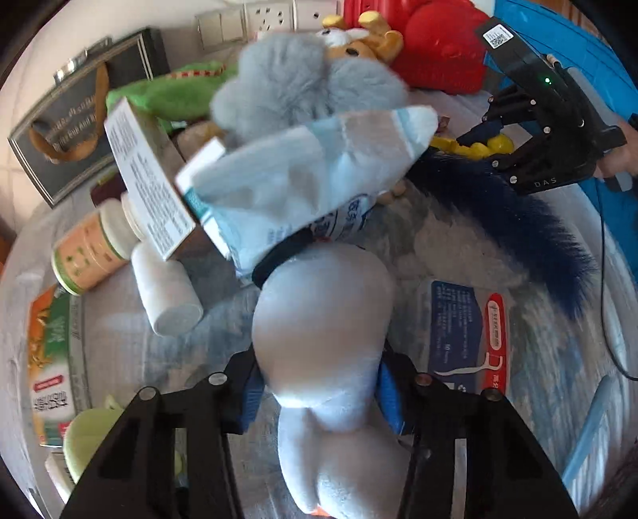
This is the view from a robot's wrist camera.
What depth does the camera see the grey fluffy plush at (x=303, y=88) at in centimeters? A rough figure will do.
9 centimetres

What depth does the camera see the carton at (x=148, y=180) at in centimeters? A rough figure will do.
11 centimetres

What depth does the camera see the pale blue-grey plush toy at (x=323, y=319) at in centimeters? A rough figure will do.
9 centimetres

What depth does the camera see the green plush at (x=168, y=92) at in centimeters? A rough figure will do.
15 centimetres

What depth does the camera see the spot at pixel (x=134, y=195) at in centimeters? A rough figure will do.
11 centimetres

What depth does the camera see the spot at pixel (x=140, y=232) at in centimeters? A rough figure will do.
13 centimetres

